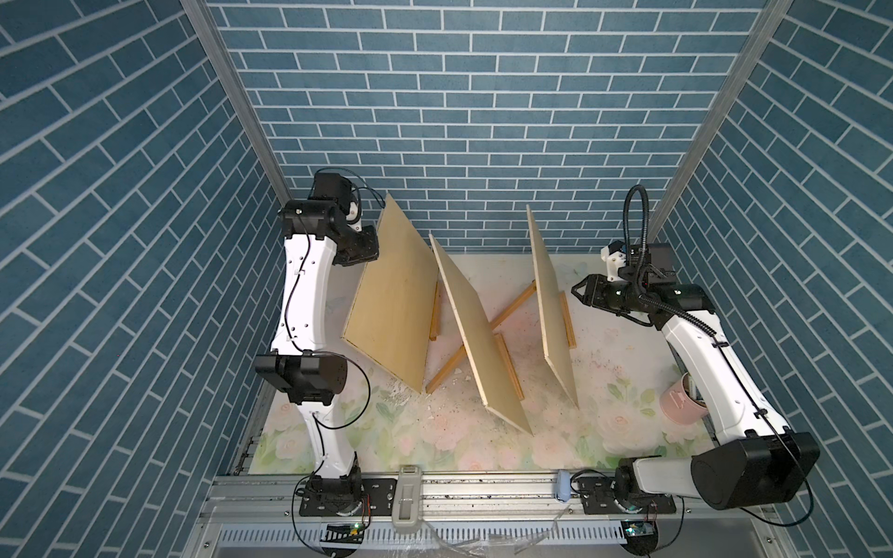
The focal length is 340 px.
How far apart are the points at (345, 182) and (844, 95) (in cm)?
89.3
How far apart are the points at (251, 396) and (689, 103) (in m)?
1.370
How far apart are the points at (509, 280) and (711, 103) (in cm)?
71.5
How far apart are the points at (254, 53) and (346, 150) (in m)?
0.279
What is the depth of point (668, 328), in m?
0.529
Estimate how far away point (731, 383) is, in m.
0.446
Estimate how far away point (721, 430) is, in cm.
44.4
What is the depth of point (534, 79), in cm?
82.6
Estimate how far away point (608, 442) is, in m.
0.833
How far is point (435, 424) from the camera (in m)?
0.856
